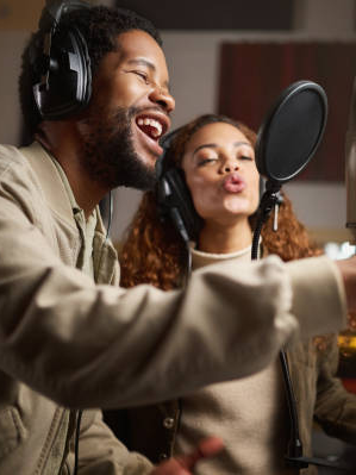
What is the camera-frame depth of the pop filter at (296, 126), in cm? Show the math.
Edges: (316, 83), (267, 181)
True span across the view ≈ 18.0 cm
Apparent span = √((316 - 267)² + (181 - 83)²) = 110 px
Focal length ≈ 610 px
Depth = focal length · true span / apparent span = 610 · 18.0 / 110 = 99.8 cm
